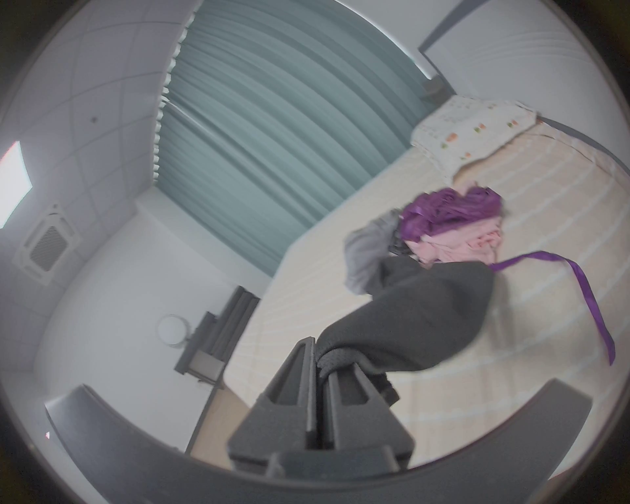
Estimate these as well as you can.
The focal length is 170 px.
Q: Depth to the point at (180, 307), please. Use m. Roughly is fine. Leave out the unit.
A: 2.21
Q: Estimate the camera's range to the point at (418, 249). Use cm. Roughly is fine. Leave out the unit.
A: 41
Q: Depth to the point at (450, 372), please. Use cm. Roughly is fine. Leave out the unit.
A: 21
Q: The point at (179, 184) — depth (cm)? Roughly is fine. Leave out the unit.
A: 208
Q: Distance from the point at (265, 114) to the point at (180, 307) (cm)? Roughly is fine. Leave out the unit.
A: 287
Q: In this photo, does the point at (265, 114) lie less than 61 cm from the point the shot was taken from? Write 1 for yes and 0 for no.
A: 0
